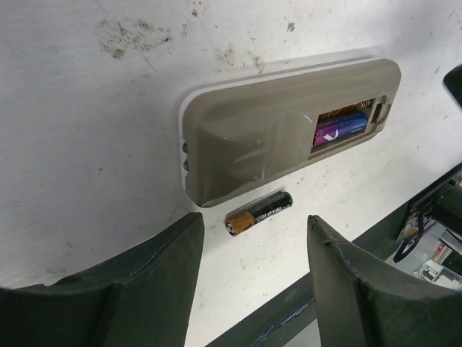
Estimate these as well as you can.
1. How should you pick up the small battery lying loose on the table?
Grip it gently across its sides
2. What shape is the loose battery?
A small cylinder
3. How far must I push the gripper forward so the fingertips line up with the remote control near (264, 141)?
1.4 centimetres
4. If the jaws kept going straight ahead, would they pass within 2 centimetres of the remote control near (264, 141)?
no
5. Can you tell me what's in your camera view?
A grey-beige plastic device with an open battery compartment lies on a pale, smudged surface, with a loose battery beside it and your two dark gripper fingers in front.
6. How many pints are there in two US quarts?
There are four pints in two US quarts.
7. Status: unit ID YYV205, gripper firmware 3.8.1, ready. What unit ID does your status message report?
The unit ID is YYV205.
